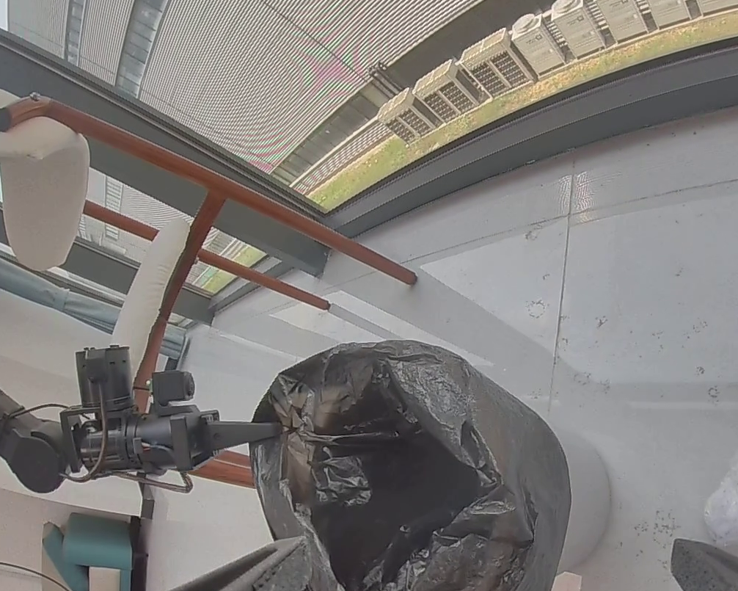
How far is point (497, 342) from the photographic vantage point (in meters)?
0.504

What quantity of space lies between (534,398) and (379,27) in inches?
24.01

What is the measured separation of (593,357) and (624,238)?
0.530 ft

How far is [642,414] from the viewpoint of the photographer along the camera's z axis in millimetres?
302

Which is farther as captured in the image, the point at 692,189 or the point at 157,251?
the point at 157,251

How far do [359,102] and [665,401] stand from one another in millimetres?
726

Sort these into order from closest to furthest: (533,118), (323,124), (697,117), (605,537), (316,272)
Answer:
(605,537) < (697,117) < (533,118) < (323,124) < (316,272)

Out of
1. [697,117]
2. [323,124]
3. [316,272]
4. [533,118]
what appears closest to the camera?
[697,117]

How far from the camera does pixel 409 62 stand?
616 mm

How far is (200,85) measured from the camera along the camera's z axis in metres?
0.800

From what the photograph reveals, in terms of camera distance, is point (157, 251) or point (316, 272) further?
point (316, 272)

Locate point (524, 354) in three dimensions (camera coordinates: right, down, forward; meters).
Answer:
(0.198, 0.074, 0.460)

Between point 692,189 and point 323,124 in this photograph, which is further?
point 323,124

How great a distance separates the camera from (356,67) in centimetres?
66.2

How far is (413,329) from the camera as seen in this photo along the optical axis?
66.7cm

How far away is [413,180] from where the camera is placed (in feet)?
2.665

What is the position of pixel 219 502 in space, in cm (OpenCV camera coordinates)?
(-51.8, 63.2, 113.7)

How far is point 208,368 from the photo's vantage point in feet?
6.244

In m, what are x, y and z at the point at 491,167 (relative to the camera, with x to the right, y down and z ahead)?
(0.212, -0.239, 0.666)

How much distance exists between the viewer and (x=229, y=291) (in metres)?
1.935

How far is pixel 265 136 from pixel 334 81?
0.874 feet

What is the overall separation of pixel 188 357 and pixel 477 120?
8.049ft

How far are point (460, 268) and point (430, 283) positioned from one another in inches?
2.73
